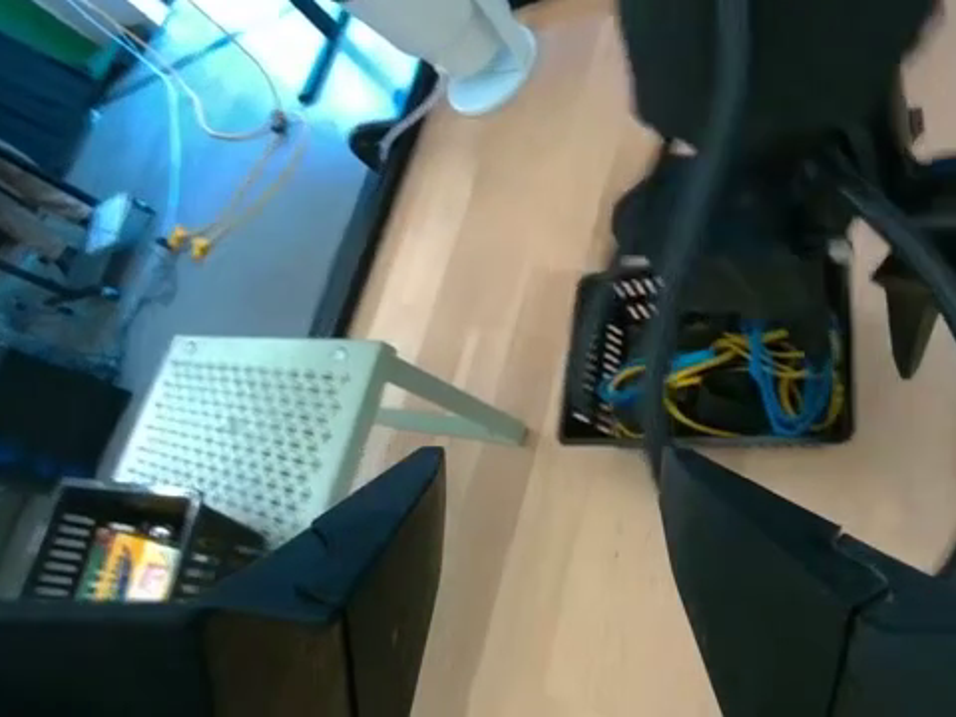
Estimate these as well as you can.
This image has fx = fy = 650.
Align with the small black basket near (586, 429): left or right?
Right
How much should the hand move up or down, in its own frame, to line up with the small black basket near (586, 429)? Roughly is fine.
11 cm down
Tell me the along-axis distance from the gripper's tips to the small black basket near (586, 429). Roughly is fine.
About 25 cm
